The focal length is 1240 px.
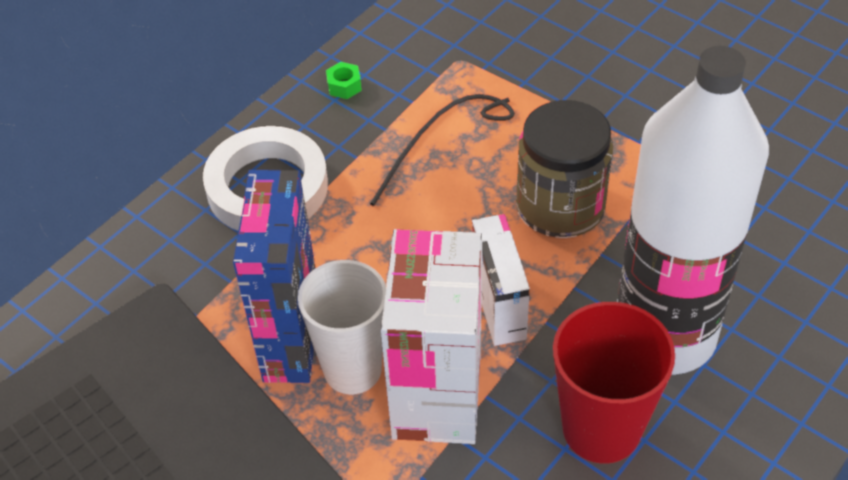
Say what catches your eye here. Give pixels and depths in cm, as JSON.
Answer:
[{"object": "nut", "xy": [343, 74], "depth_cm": 125.4}]

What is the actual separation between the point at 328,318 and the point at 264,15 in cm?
162.4

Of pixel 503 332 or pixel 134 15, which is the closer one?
pixel 503 332

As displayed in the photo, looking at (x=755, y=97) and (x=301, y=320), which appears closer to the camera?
(x=301, y=320)

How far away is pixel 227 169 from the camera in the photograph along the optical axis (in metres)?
1.164

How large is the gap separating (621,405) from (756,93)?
1.550ft

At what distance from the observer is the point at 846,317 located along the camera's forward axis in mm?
1059

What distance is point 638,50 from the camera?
4.177 feet

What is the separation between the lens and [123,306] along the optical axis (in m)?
1.075

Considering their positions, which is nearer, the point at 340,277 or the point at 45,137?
the point at 340,277

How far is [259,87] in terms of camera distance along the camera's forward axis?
240.1 centimetres

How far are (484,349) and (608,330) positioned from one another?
0.432 ft

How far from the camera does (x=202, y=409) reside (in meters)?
1.007

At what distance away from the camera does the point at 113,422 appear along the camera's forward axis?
100.1 centimetres

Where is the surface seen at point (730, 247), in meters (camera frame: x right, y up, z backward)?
(0.224, -0.005, -0.908)

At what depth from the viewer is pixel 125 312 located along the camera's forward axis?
107.1 centimetres

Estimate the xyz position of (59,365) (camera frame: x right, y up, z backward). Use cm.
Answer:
(-30.5, -10.5, -103.9)

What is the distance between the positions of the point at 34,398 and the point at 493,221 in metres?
0.406
